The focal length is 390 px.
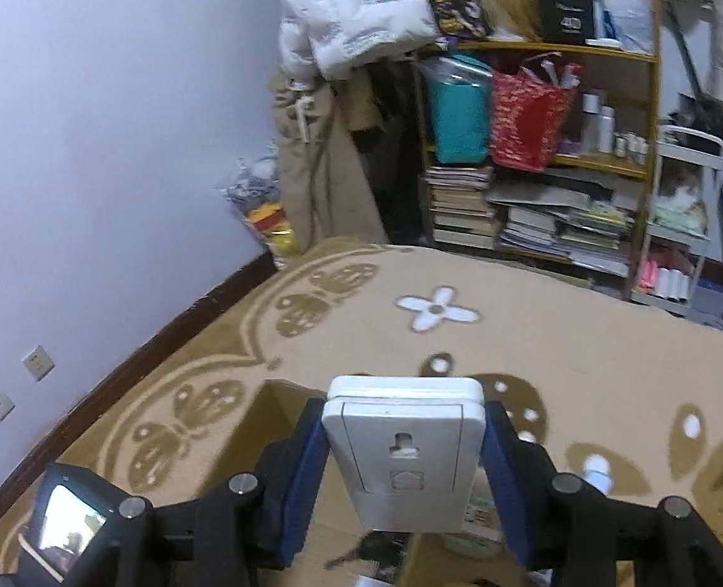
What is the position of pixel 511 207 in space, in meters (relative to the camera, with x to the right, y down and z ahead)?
(0.452, -0.267, 1.104)

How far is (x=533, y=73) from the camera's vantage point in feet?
2.578

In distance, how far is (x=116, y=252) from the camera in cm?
103.7

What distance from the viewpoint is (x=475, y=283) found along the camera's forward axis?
53.6 centimetres

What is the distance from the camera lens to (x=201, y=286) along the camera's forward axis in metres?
1.315

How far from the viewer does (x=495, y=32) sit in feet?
2.923

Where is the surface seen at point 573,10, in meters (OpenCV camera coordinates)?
(0.503, -0.727, 0.672)

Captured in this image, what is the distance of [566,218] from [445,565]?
1.043 m

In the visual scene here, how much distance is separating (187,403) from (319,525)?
25.9cm

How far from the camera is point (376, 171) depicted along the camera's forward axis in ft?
4.192

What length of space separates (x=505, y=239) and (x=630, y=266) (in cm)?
41.4

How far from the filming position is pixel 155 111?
1.001m

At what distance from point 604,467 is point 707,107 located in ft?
3.131

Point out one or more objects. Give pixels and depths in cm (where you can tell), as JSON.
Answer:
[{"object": "round tin", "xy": [475, 533], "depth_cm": 25.0}, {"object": "pale blue cylinder", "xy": [598, 482]}, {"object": "cluttered bookshelf", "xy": [543, 175]}, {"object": "keys", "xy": [373, 553], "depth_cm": 26.2}, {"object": "box", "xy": [292, 584], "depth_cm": 25.5}, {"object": "white wall socket plate", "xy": [401, 459], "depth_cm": 11.2}]

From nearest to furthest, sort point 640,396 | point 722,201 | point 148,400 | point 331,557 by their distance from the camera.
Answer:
1. point 331,557
2. point 640,396
3. point 148,400
4. point 722,201

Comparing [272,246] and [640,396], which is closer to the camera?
[640,396]

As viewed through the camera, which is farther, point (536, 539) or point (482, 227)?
point (482, 227)

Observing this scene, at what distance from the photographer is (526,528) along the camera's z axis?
0.062 meters
